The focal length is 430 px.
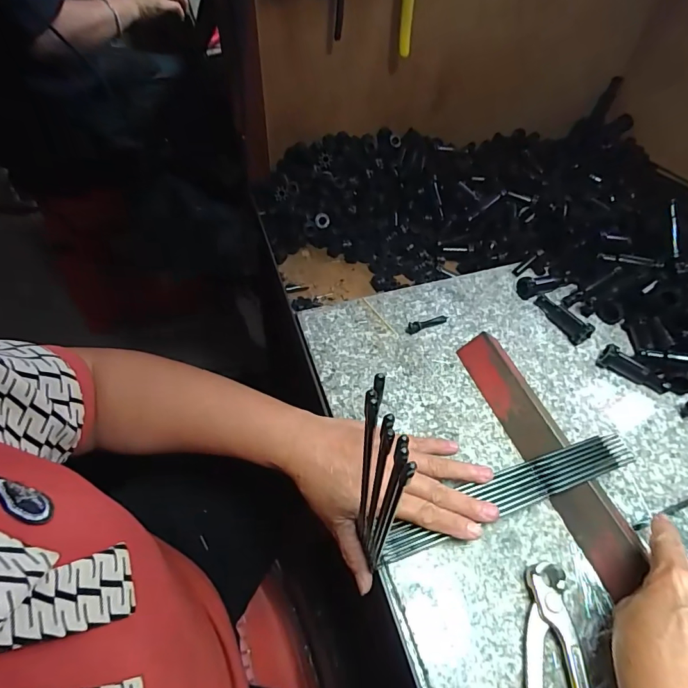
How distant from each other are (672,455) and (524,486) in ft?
0.54

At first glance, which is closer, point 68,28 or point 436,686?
point 436,686

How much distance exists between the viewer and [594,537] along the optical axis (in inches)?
13.32

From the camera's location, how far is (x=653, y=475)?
0.39 metres

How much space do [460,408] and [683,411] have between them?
0.730 feet

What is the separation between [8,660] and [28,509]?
0.244 feet

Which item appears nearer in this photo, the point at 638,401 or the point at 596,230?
the point at 638,401

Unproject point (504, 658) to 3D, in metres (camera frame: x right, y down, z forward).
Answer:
(0.112, 0.219, 0.301)

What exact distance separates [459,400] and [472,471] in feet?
0.28

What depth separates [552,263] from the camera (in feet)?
1.75

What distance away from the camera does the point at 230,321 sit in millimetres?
1539

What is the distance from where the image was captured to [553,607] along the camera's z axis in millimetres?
307

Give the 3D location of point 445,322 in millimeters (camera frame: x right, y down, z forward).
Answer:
(112, -24, 475)

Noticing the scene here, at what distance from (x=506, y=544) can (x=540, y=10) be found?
67.9cm

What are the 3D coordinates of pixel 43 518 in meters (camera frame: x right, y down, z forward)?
(-0.173, 0.100, 0.248)

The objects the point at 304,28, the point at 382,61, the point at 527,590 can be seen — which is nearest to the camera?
the point at 527,590

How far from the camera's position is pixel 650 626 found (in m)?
0.25

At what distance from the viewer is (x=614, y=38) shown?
645mm

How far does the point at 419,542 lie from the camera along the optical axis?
13.34 inches

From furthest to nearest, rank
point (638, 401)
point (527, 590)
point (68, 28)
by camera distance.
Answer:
1. point (68, 28)
2. point (638, 401)
3. point (527, 590)

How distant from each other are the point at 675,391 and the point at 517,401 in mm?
179

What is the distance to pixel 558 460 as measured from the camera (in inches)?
14.11

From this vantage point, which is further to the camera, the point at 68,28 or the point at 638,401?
the point at 68,28
